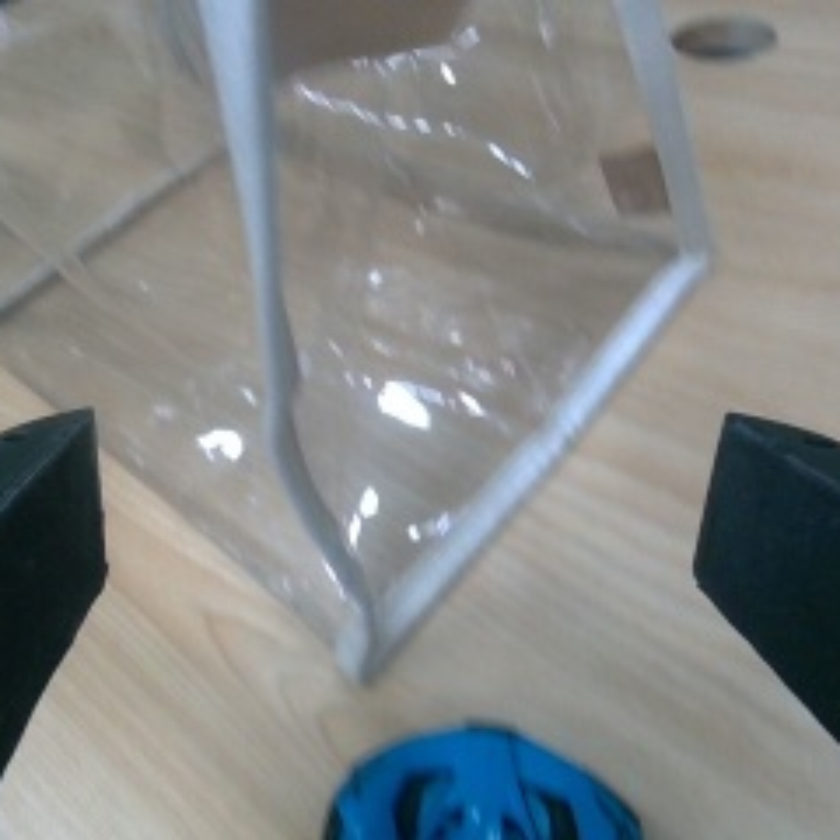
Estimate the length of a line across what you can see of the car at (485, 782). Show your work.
True size ~ 5.6 cm
Endpoints: (344, 782), (603, 782)
Apparent size = 603 - 344 = 259 px
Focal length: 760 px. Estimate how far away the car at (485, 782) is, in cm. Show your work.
Distance = focal length * true size / apparent size = 760 * 5.6 / 259 = 16.4 cm
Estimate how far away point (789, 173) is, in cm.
31.5
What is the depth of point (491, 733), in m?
0.174
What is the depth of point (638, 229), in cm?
30.7
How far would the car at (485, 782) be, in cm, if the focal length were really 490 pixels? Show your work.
Distance = focal length * true size / apparent size = 490 * 5.6 / 259 = 10.6 cm
